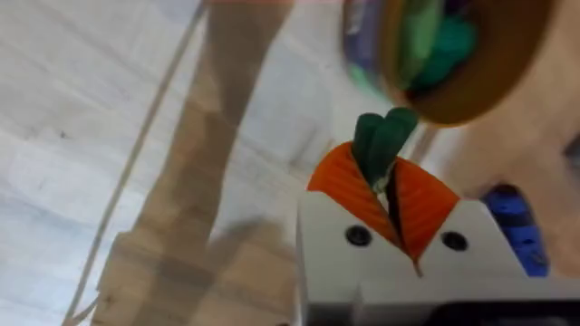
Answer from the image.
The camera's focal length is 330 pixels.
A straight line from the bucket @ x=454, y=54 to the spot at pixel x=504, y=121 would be 6.4 inches long.
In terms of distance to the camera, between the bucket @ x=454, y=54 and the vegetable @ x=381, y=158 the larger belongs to the bucket.
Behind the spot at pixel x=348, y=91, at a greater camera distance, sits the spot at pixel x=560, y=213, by 7.1 inches.
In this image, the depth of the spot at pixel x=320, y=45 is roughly 11.8 inches.
